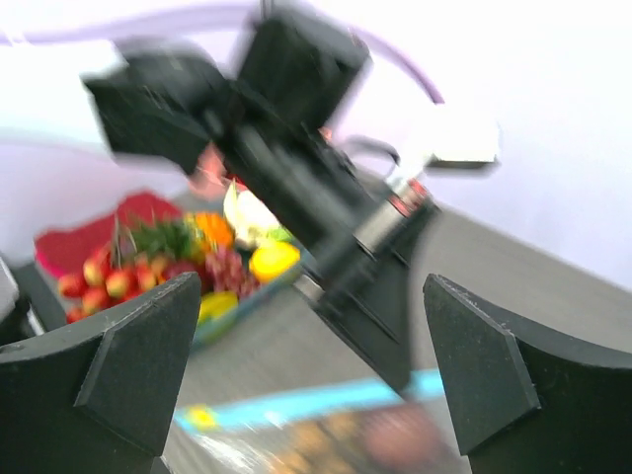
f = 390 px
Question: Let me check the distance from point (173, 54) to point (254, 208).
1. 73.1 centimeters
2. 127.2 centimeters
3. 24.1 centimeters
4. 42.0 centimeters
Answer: 4

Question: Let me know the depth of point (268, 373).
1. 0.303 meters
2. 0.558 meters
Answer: 2

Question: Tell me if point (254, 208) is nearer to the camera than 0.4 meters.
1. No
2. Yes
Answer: 1

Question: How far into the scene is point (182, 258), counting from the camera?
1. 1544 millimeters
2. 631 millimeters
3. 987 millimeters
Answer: 2

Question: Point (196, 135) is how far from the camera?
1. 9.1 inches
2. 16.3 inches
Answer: 1

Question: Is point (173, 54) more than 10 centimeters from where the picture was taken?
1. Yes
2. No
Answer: 1

